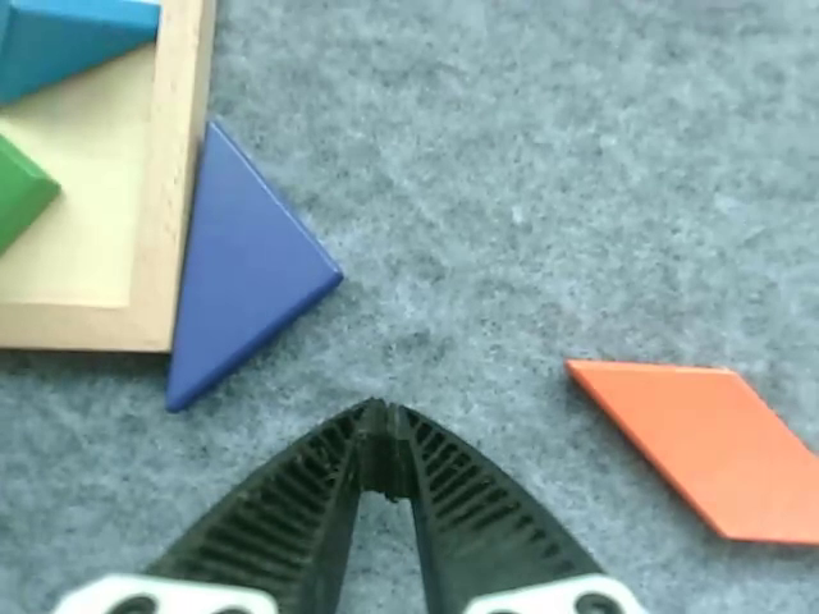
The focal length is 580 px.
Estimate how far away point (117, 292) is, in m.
0.132
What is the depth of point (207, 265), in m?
0.126
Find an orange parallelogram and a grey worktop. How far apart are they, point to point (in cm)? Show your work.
Orange parallelogram: at (710, 441), depth ~ 12.4 cm
Grey worktop: at (538, 154), depth ~ 14.1 cm
Offset across the image ~ 7.4 cm
Depth offset = 14.1 - 12.4 = 1.7 cm
Straight-line distance = sqrt(offset across the image**2 + depth offset**2) = sqrt(7.4**2 + 1.7**2) = 7.6 cm
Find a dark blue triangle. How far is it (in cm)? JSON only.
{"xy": [237, 269], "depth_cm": 12.6}
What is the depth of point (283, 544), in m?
0.086
